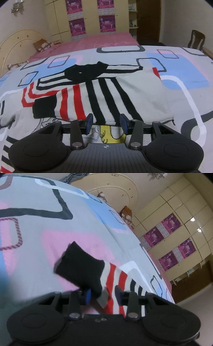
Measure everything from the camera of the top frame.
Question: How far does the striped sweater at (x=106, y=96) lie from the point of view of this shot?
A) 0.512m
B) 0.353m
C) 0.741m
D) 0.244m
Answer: D) 0.244m

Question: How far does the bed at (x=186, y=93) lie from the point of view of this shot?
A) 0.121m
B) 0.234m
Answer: B) 0.234m

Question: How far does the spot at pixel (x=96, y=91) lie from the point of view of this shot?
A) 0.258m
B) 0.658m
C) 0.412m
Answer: A) 0.258m

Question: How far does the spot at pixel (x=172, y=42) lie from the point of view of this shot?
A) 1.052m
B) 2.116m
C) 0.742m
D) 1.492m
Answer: B) 2.116m

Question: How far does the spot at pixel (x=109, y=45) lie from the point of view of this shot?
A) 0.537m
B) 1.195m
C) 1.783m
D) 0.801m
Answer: B) 1.195m

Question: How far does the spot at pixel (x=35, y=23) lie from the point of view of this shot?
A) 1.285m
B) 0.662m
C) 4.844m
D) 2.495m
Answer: A) 1.285m

